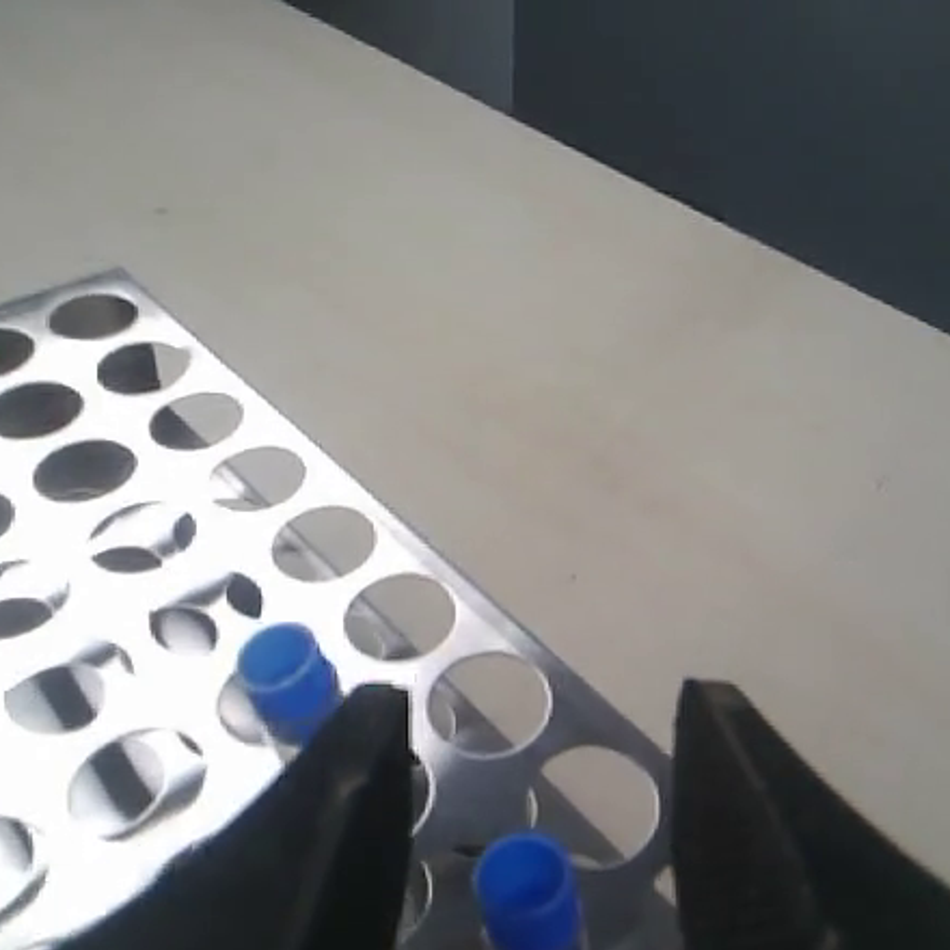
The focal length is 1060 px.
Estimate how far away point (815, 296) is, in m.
0.452
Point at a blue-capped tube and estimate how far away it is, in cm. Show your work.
Pixel: (288, 679)
Edges: (254, 707), (327, 661)
Size in pixels = sqrt((327 - 254)**2 + (707 - 661)**2) = 86 px
Physical size ~ 1.1 cm
Depth = focal length * physical size / size in pixels = 1060 * 1.1 / 86 = 13.6 cm
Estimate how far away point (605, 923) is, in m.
0.157
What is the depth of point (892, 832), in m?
0.264
